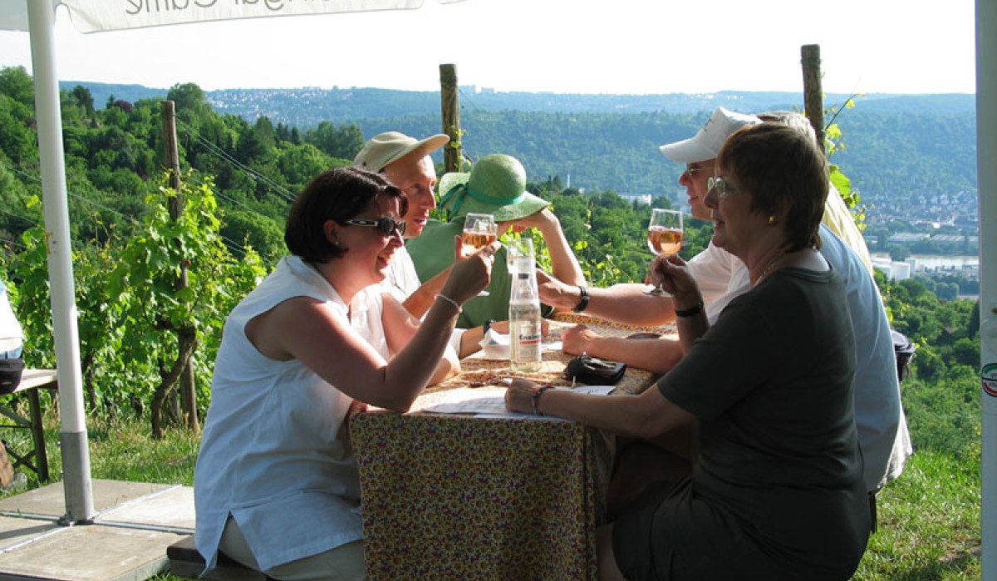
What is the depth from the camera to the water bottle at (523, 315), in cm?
272.7
